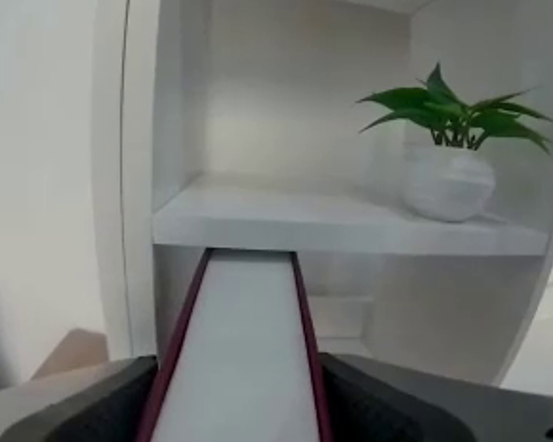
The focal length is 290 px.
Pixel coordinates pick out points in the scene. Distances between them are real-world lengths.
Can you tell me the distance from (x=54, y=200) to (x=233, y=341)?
1.589ft

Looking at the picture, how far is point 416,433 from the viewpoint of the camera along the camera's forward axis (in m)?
0.05

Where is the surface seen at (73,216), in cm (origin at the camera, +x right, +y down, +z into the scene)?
(-34.1, -0.7, 41.4)

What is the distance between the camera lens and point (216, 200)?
169 millimetres

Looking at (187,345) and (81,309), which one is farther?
(81,309)

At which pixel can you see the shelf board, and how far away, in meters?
[353,221], 0.149 meters

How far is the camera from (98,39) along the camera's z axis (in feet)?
0.33

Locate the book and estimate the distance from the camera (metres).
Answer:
(229, 425), 0.062 metres

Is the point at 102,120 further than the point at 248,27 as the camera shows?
No

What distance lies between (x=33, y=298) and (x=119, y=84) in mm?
576

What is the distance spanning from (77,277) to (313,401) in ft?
1.73

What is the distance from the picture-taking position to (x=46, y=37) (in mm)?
326

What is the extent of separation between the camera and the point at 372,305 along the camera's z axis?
438mm

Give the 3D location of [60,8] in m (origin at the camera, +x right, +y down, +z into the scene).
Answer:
(-0.336, -0.345, 0.316)

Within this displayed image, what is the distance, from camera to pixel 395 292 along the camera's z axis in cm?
38.3

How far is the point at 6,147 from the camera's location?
36.5 centimetres

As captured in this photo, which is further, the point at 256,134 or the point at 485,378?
the point at 256,134

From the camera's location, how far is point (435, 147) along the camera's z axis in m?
0.16

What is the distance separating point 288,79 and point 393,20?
0.19 m
